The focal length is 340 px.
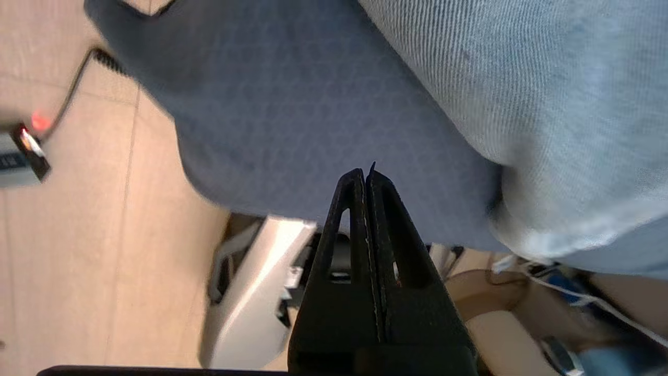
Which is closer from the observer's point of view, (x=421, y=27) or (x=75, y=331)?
(x=421, y=27)

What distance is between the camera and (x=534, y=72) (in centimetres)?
13.9

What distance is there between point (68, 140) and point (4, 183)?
0.124 m

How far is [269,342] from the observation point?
770mm

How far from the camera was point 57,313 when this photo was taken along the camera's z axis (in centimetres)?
83.7

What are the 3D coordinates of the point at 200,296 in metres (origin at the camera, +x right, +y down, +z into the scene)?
(-0.360, 0.279, 0.911)

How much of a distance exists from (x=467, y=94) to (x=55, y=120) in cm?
75.6

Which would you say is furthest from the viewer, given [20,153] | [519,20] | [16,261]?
[16,261]

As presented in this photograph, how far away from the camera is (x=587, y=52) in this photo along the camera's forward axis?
0.139 meters

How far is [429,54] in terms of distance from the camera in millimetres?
134

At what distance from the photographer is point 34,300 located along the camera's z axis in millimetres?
800

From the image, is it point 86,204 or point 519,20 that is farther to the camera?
point 86,204

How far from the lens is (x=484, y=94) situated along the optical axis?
14.1 cm

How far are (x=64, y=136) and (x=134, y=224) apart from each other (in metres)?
0.236

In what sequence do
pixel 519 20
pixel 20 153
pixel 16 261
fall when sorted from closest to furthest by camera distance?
pixel 519 20
pixel 20 153
pixel 16 261

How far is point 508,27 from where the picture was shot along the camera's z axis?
12.7 cm

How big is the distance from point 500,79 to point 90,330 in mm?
1121

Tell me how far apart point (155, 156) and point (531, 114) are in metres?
0.710

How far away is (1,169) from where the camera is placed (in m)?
0.581

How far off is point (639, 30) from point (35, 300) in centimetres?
111.7

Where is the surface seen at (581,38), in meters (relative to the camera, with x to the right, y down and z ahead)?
(0.100, -0.063, 0.135)

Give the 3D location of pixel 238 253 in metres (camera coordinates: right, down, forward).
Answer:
(-0.179, 0.112, 0.633)

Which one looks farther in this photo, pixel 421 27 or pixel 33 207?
pixel 33 207
